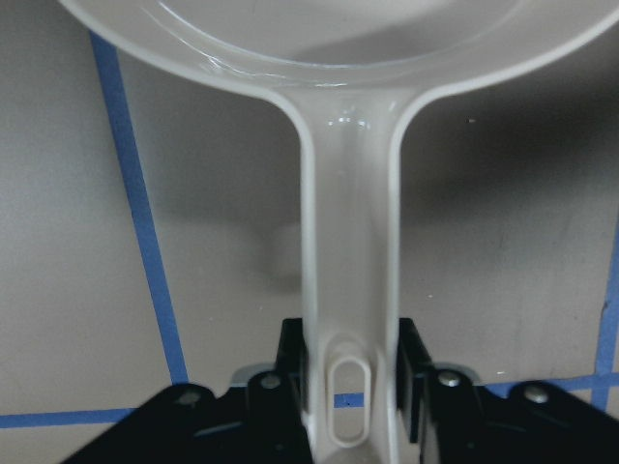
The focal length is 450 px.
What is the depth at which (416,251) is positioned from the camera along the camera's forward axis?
22.8 cm

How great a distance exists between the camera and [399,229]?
22.3cm

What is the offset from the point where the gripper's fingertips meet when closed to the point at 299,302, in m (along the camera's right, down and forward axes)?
(-0.021, -0.001, 0.079)

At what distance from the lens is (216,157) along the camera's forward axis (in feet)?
0.692

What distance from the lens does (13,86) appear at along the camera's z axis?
200 millimetres

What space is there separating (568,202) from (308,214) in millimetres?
143

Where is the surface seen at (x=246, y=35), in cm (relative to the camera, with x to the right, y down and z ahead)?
(-3.0, -8.1, 18.8)

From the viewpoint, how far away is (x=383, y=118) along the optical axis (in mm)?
151

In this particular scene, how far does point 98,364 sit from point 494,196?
22.9 centimetres

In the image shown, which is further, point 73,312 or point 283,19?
point 73,312

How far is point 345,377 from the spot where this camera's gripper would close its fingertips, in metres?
0.099

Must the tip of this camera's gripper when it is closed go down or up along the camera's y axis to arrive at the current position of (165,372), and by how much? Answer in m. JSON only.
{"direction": "down", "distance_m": 0.041}

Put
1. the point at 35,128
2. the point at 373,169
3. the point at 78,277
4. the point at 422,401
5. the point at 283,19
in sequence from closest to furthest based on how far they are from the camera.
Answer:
the point at 422,401, the point at 373,169, the point at 283,19, the point at 35,128, the point at 78,277

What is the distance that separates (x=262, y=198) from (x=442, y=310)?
11.1 centimetres

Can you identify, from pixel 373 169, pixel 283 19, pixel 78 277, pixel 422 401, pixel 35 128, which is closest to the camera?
pixel 422 401

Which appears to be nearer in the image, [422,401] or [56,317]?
[422,401]

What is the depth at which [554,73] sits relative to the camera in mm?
199

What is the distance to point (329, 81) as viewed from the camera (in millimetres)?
190

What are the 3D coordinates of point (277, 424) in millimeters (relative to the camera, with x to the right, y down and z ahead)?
(-8, 37, 87)

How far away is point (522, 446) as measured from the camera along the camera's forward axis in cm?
9.8

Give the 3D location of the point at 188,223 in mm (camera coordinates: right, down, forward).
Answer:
(-63, -3, 222)

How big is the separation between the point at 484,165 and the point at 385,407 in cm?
12.2

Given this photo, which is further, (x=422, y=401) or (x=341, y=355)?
(x=341, y=355)

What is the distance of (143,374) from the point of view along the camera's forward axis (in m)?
0.253

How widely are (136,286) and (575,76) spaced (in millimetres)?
232

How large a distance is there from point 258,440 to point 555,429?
0.202 ft

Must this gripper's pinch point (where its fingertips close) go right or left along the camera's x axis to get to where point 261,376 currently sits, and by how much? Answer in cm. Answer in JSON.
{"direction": "left", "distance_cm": 2.5}
